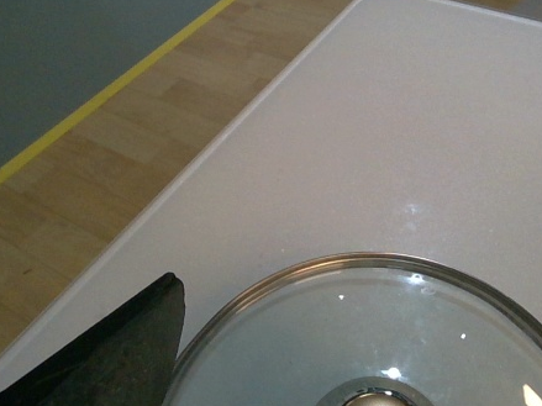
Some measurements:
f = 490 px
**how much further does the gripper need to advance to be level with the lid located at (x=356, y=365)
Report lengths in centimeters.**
Still 11.6 centimeters.

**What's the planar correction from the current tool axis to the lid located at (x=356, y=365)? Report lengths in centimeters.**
Move the gripper 0.1 centimeters to the right and 15.7 centimeters down.

